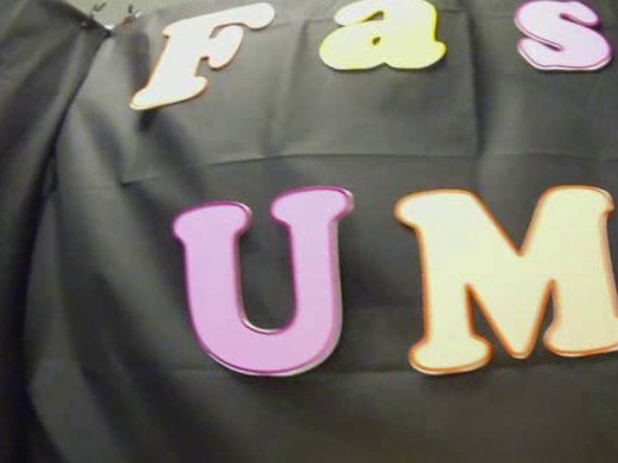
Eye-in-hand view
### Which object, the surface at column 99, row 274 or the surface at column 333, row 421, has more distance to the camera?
The surface at column 99, row 274.

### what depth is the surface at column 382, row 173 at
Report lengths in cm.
64.8cm.

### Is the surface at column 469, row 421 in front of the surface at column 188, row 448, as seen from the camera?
Yes.

